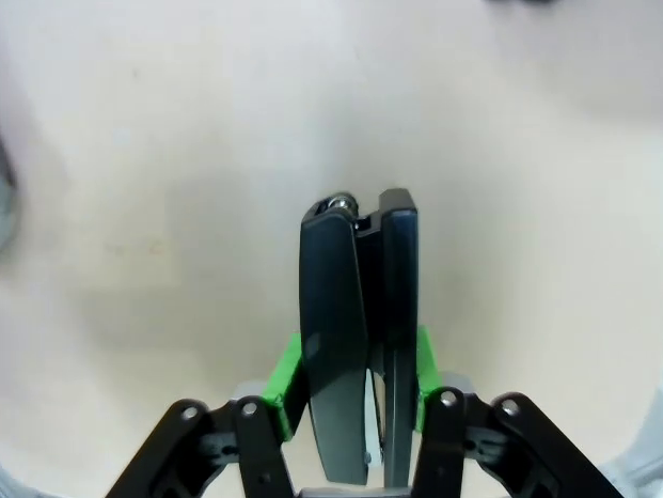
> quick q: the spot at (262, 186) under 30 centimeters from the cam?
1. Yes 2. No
1
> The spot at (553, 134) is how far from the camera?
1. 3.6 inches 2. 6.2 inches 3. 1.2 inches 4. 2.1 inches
2
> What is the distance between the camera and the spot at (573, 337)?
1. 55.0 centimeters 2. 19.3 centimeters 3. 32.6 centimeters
2
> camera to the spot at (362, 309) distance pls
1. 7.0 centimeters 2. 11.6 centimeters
2
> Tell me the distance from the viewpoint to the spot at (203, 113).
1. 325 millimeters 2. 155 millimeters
2
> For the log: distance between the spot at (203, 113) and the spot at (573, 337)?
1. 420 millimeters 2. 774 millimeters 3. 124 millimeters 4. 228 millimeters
4
